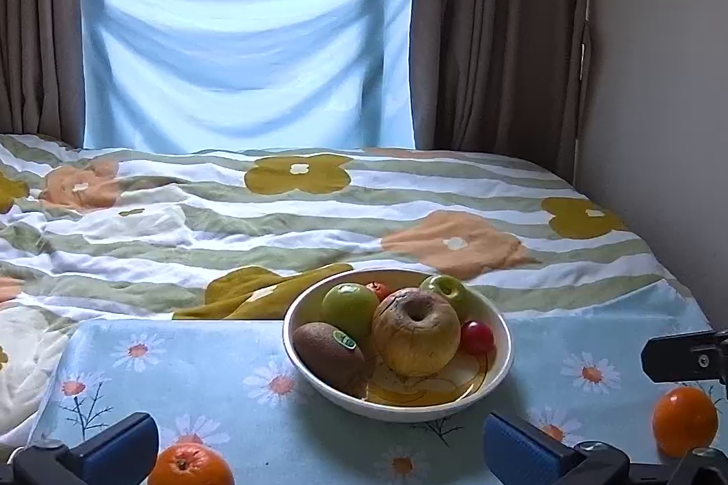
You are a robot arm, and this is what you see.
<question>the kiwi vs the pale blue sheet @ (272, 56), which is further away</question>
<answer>the pale blue sheet</answer>
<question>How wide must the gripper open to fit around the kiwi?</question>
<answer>4.0cm</answer>
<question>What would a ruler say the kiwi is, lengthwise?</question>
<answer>7.0cm</answer>
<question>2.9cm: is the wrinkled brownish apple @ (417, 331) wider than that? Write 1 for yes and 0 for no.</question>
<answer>1</answer>
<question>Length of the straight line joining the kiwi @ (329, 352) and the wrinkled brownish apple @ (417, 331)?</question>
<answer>6.9cm</answer>
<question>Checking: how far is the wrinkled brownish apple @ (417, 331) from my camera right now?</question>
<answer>38.5cm</answer>
